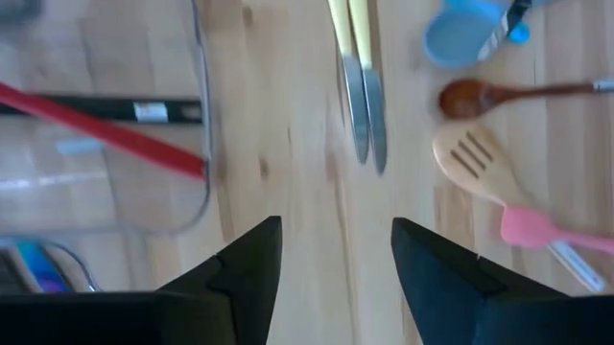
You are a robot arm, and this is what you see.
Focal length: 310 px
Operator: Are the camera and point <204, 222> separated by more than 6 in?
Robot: yes
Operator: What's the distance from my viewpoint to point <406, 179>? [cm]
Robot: I'd say 32.0 cm.
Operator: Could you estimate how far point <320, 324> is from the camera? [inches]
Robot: Roughly 12.7 in.
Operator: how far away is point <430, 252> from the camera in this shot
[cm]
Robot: Roughly 7.9 cm.
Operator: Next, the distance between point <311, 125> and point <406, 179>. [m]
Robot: Best guess: 0.113 m.
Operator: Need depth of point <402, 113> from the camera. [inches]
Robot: It's roughly 12.4 in from the lens.
